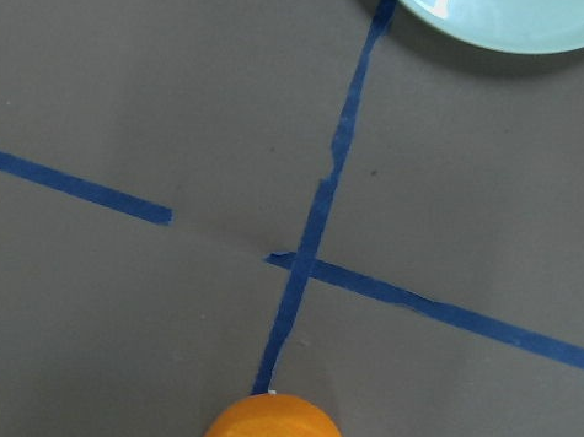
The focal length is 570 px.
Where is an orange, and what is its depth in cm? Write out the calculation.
Position in the image: (263, 420)
Edges: (215, 421), (332, 421)
Apparent size = 332 − 215 = 117 px
Physical size ≈ 5.3 cm
Depth = focal length × physical size / apparent size = 570 × 5.3 / 117 = 25.8 cm
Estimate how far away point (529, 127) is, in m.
0.30
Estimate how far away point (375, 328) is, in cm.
28.7
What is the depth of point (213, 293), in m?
0.29
